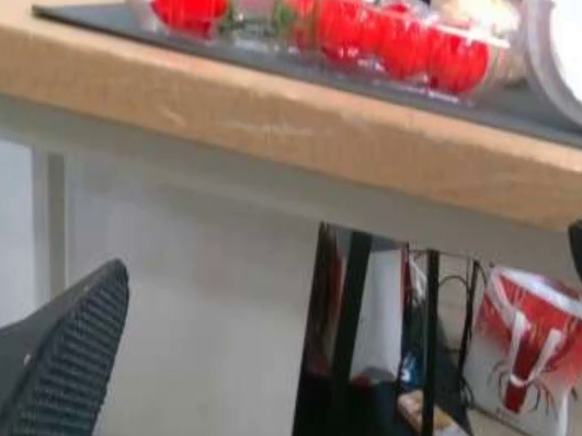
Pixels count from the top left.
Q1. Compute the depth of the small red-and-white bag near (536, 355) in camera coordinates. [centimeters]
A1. 131.0

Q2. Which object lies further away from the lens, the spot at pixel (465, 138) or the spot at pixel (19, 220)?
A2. spot at pixel (19, 220)

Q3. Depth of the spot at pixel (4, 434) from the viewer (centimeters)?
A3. 7.2

